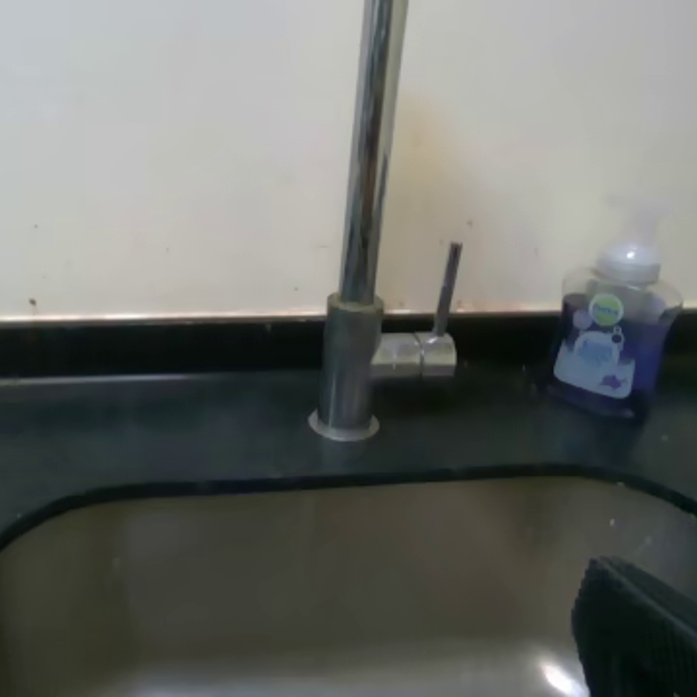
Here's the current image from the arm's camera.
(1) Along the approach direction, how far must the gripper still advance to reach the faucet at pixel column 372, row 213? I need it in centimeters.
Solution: around 31.0 centimeters
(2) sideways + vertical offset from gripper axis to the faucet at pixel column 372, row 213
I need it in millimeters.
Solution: 57 millimeters right; 30 millimeters down
